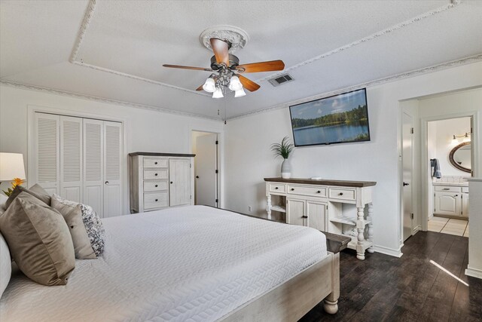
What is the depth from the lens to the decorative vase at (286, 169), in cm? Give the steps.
Opposite edges: (286, 158), (286, 178)
True size across the view ≈ 34.4 cm
Apparent size = 178 − 158 = 20 px
Focal length ≈ 230 px
Depth = focal length × true size / apparent size = 230 × 34.4 / 20 = 395.6 cm
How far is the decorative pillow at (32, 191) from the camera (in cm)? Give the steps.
Opposite edges: (8, 197), (51, 196)
True size across the view ≈ 26.4 cm
Apparent size = √((51 − 8)² + (197 − 196)²) = 43 px
Depth = focal length × true size / apparent size = 230 × 26.4 / 43 = 141.2 cm
